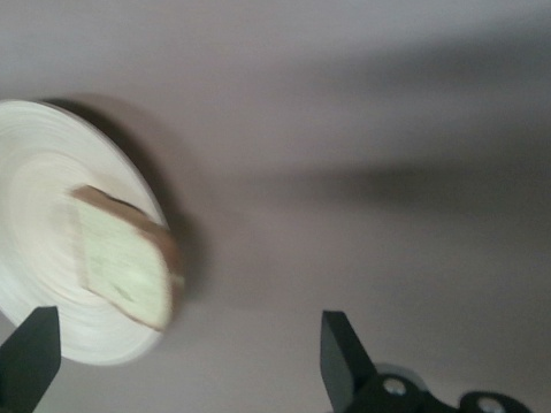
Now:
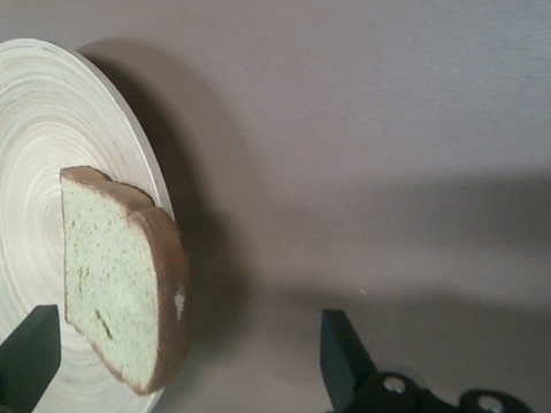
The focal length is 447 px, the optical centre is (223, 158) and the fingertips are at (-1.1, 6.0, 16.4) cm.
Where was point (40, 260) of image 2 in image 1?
[50, 247]
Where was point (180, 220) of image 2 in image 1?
[172, 230]
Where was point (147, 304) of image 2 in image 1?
[159, 283]
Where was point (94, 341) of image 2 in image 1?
[115, 301]
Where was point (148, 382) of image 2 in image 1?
[164, 324]
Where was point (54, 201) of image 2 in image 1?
[59, 207]
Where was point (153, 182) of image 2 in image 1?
[150, 204]
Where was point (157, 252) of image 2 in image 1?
[165, 256]
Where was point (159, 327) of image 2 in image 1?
[170, 295]
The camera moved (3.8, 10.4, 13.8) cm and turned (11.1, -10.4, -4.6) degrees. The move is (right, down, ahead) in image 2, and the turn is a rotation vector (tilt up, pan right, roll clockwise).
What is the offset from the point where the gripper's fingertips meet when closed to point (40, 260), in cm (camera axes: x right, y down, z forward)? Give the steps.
In image 1: (50, 247)
Lens distortion: small
With the camera's turn undone = (50, 247) rotated by (-11.1, 10.4, 4.6) degrees = (121, 323)
Shift in x = 121 - 40 = 81 px
Pixels from centre = 121 - 223 = -102 px
Depth = (focal length * move right - pixels from centre * move ahead) / shift = (447 * 3.8 - (-102) * 13.8) / 81 = (1698.6 - (-1407.6)) / 81 = 3106.2 / 81 = 38.3 cm
Right of the camera ~ -15.8 cm
Down from the camera ~ 8.9 cm
Offset = (right, down, depth) - fingertips = (-15.8, 8.9, 38.3) - (-1.1, 6.0, 16.4) = (-14.7, 2.9, 21.9) cm
Between the fingers? no
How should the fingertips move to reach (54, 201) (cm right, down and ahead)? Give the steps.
In image 1: (59, 207)
Lens distortion: small
With the camera's turn undone = (59, 207) rotated by (-11.1, 10.4, 4.6) degrees = (135, 283)
Shift in y = 283 - 201 = 82 px
Pixels from centre = 283 - 158 = 125 px
Depth = (focal length * move down - pixels from centre * move ahead) / shift = (447 * 10.4 - 125 * 13.8) / 82 = (4648.8 - 1725) / 82 = 2923.8 / 82 = 35.7 cm
Right of the camera = (x - centre x) * depth / focal length = (54 - 223) * 35.7 / 447 = -13.5 cm
Down from the camera = (y - centre y) * depth / focal length = (201 - 158) * 35.7 / 447 = 3.4 cm
Offset = (right, down, depth) - fingertips = (-13.5, 3.4, 35.7) - (-1.1, 6.0, 16.4) = (-12.4, -2.6, 19.3) cm
Between the fingers? no
